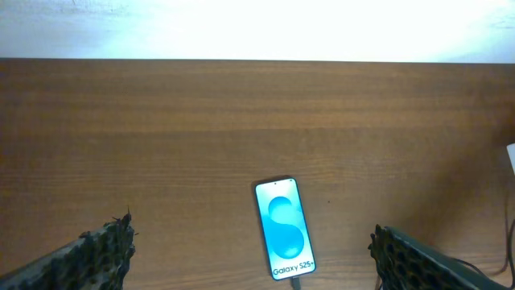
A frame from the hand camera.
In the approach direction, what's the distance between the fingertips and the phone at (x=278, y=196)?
30.1 cm or so.

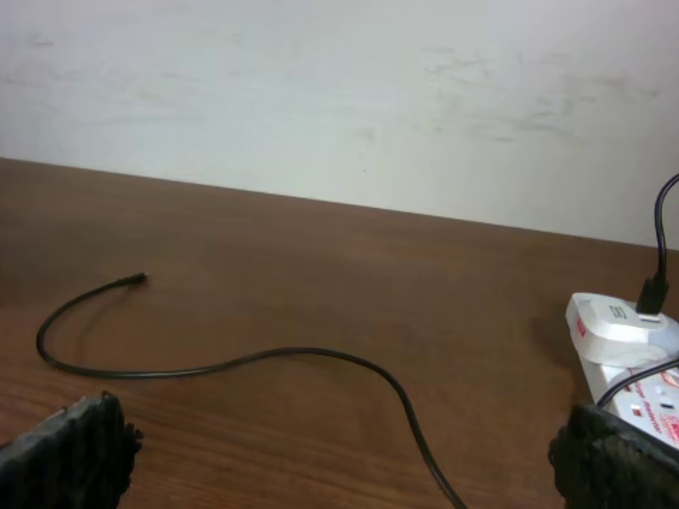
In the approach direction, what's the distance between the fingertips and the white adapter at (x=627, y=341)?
20.0 cm or so.

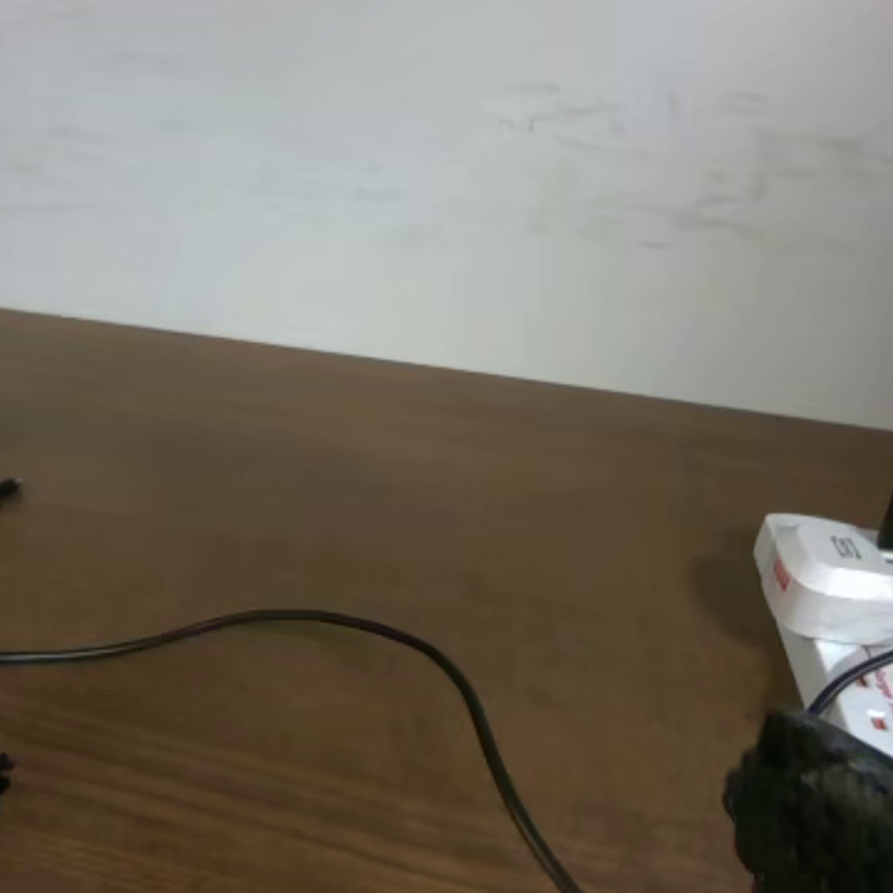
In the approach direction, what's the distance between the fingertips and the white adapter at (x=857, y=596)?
20.1 cm or so.

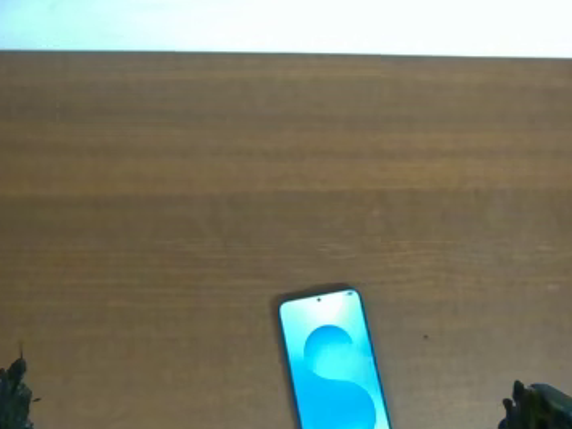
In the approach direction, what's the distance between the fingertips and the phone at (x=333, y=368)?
27.7 cm or so.

